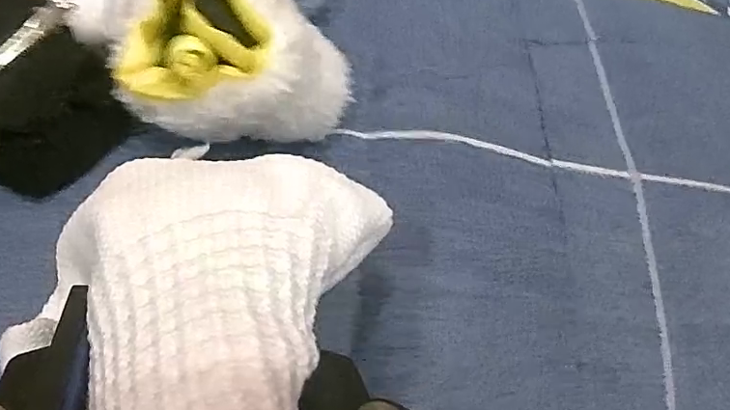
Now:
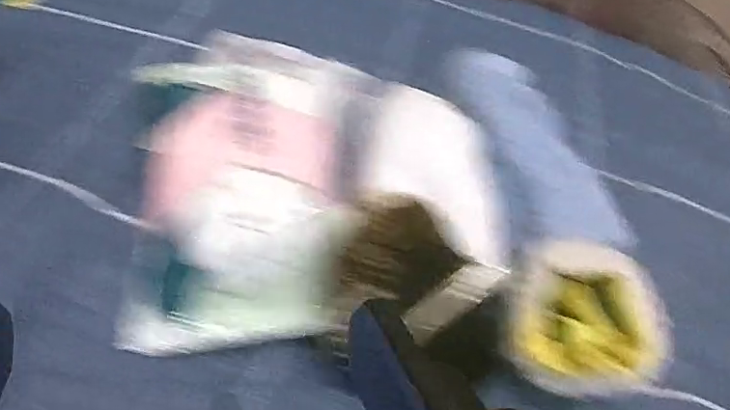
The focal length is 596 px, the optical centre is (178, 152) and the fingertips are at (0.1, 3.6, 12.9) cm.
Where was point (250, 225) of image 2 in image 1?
out of view
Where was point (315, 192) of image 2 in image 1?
out of view
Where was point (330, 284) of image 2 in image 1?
out of view
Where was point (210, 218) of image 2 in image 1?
out of view
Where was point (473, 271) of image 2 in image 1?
[43, 11]
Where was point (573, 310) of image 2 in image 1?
[186, 29]
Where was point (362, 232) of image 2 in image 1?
out of view
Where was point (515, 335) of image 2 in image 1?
[121, 72]
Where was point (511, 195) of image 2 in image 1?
out of view
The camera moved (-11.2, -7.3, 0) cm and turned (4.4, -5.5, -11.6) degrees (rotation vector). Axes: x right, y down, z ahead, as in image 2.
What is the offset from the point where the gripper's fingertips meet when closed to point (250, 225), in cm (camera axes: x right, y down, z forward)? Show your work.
In image 1: out of view, so can't triangulate
Estimated depth ≈ 20.1 cm
Right of the camera = (x − centre x) × depth / focal length = (250 − 178) × 20.1 / 596 = 2.4 cm
Down from the camera = (y − centre y) × depth / focal length = (225 − 152) × 20.1 / 596 = 2.5 cm
Offset = (right, down, depth) − fingertips = (2.4, 2.5, 20.1) − (0.1, 3.6, 12.9) = (2.3, -1.1, 7.2) cm
Would closing now pinch that exact spot? no
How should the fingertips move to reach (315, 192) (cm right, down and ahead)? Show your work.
In image 1: out of view, so can't triangulate
Estimated depth ≈ 20.3 cm
Right of the camera = (x − centre x) × depth / focal length = (315 − 178) × 20.3 / 596 = 4.7 cm
Down from the camera = (y − centre y) × depth / focal length = (192 − 152) × 20.3 / 596 = 1.4 cm
Offset = (right, down, depth) − fingertips = (4.7, 1.4, 20.3) − (0.1, 3.6, 12.9) = (4.6, -2.2, 7.4) cm
Would closing now pinch that exact spot? no
